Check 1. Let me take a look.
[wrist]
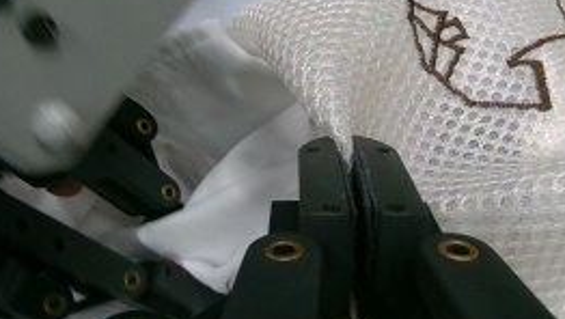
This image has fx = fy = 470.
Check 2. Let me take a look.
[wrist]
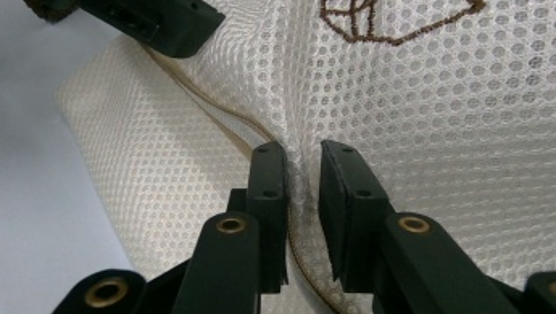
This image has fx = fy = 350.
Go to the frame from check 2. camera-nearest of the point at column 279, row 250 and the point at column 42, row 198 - The point at column 279, row 250.
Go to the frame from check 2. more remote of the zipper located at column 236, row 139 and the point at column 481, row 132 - The zipper located at column 236, row 139.
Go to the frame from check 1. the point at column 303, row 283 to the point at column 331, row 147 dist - 6cm.
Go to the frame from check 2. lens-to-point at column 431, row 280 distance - 5cm.
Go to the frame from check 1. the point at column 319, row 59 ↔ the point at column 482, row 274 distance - 10cm.
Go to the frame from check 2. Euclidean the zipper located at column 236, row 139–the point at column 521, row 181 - 11cm.
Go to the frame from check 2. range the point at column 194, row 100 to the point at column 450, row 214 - 12cm.
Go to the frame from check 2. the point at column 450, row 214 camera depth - 10cm.
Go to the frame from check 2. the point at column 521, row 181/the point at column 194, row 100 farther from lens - The point at column 194, row 100.
